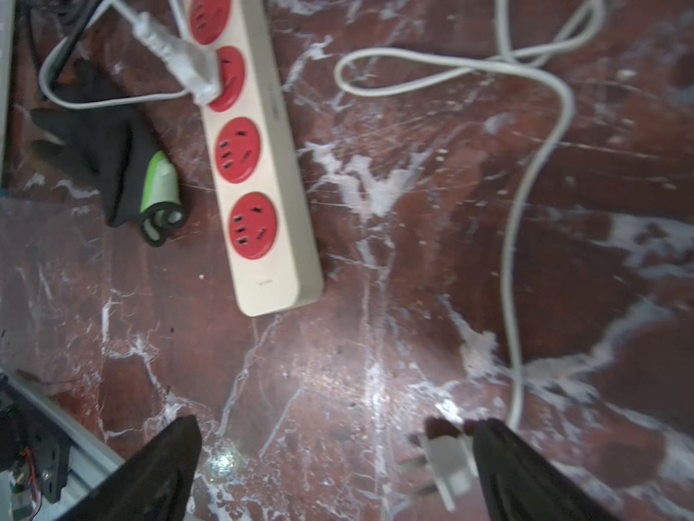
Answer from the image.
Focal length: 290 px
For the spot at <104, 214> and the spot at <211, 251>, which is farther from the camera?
The spot at <104, 214>.
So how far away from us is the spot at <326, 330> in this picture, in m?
~0.184 m.
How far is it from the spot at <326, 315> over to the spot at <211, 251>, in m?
~0.108 m.
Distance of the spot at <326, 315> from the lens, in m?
~0.184 m.
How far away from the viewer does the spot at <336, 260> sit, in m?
~0.181 m.
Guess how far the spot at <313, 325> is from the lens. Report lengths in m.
~0.187 m.
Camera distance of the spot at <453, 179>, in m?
~0.156 m.
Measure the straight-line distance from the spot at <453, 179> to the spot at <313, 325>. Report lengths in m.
~0.114 m.
